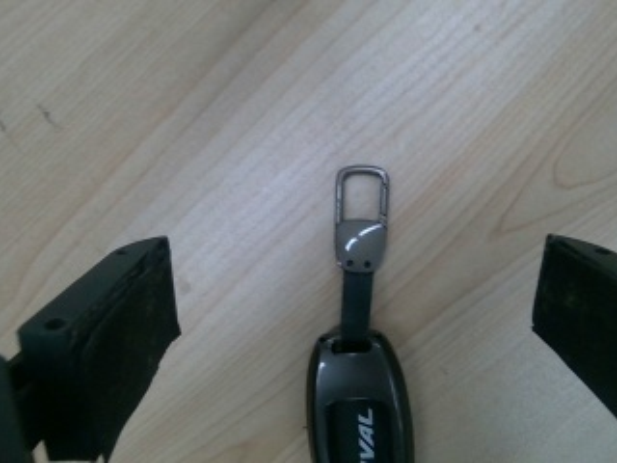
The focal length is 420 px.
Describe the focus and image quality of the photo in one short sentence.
The image is slightly soft and grainy, but the main objects are still clear.

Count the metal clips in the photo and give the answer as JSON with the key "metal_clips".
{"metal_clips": 1}

depth from camera for pixel column 263, row 184
Give it in centimetres. Round it. Answer in a sentence.
The distance between the camera and pixel column 263, row 184 comes out to 18 centimetres.

Checking: how far is pixel column 322, row 58 from my camera right now? Give it in centimetres. Round it. Answer in a sentence.
The distance between the lens and pixel column 322, row 58 is 17 centimetres.

Could you estimate how far the key fob @ column 359, row 406 is from the camera? Give it in centimetres. Round it. Answer in a sentence.
Measured from the camera, the key fob @ column 359, row 406 is 16 centimetres away.

what's the real distance the key fob @ column 359, row 406 to pixel column 99, row 232
Give it in centimetres. Round it. Answer in a sentence.
The 3D distance between the key fob @ column 359, row 406 and pixel column 99, row 232 comes to 14 centimetres.

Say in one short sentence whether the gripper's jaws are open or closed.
The gripper's jaws are open.

